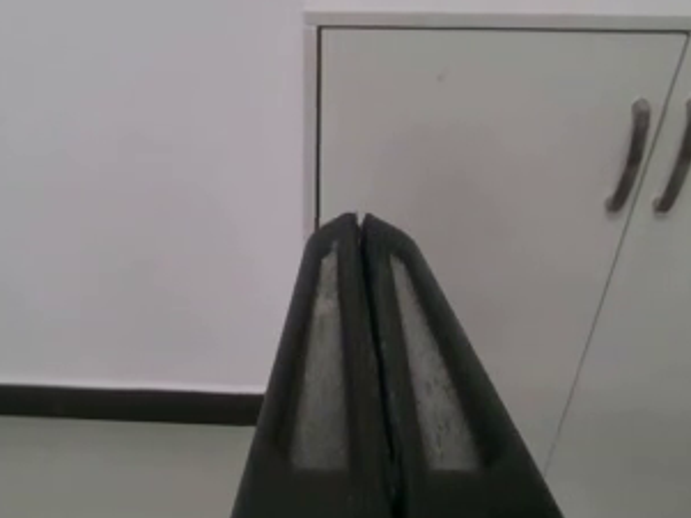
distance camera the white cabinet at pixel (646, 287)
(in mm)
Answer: Approx. 722mm
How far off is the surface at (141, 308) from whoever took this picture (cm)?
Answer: Approx. 114.3cm
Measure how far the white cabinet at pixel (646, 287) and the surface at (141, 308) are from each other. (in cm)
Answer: Approx. 73.3cm
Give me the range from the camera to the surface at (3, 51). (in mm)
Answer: Approx. 877mm
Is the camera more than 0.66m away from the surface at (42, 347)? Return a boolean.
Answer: True
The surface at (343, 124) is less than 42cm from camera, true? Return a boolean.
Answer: False
